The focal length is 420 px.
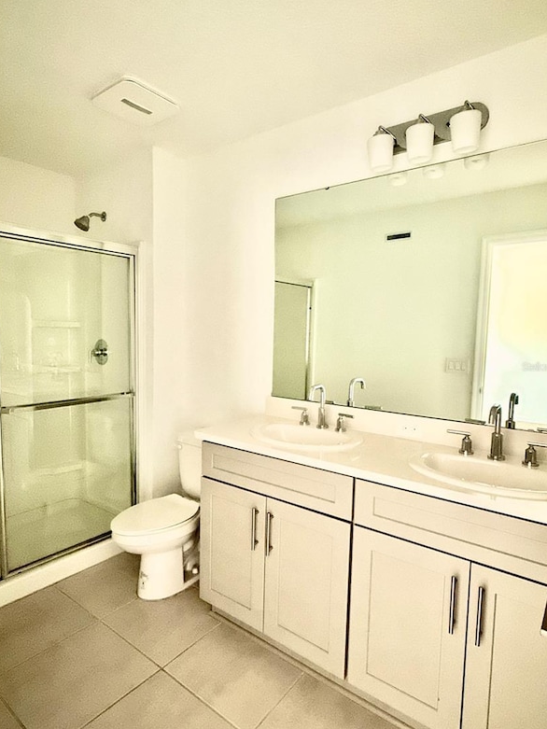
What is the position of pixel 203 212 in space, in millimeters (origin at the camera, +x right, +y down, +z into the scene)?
(-422, -908, 2533)

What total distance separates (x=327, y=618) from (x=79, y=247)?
2.20 metres

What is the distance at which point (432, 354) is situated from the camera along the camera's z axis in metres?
1.80

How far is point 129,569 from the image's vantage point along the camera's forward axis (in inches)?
93.1

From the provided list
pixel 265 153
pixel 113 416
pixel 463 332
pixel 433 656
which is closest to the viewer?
pixel 433 656

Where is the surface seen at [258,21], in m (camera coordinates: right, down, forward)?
(-0.05, -1.17, 1.44)

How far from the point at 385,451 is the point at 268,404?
81 cm

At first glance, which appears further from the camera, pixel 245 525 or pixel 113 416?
pixel 113 416

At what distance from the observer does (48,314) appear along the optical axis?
2.40 m

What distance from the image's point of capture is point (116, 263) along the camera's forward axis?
257cm

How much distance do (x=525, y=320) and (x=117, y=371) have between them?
2183 millimetres

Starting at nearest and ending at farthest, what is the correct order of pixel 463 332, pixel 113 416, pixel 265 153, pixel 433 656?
pixel 433 656 → pixel 463 332 → pixel 265 153 → pixel 113 416

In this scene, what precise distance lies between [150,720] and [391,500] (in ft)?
3.65

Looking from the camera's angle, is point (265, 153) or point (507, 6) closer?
point (507, 6)

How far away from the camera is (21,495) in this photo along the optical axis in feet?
7.63

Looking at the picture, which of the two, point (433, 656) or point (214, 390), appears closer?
point (433, 656)

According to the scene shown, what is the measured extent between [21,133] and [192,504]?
2199 millimetres

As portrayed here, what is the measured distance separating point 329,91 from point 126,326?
1678 millimetres

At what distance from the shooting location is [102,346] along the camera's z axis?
2.61m

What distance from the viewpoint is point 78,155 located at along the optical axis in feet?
8.41

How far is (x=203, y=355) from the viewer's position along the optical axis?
258cm

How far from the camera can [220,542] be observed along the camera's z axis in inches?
73.0

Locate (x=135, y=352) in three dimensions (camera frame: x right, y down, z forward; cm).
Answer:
(-85, -7, 259)
